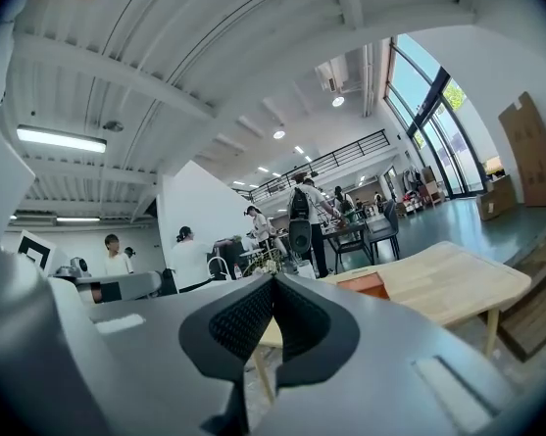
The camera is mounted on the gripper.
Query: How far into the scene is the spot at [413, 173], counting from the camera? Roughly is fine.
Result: 3.7 metres
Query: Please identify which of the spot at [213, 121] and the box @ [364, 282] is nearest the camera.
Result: the box @ [364, 282]
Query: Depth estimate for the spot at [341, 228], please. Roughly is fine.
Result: 2.1 metres
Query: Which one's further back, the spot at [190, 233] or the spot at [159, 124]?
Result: the spot at [190, 233]
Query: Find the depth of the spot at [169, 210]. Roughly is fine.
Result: 2.2 metres
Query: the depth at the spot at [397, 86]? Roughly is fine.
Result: 2.7 metres
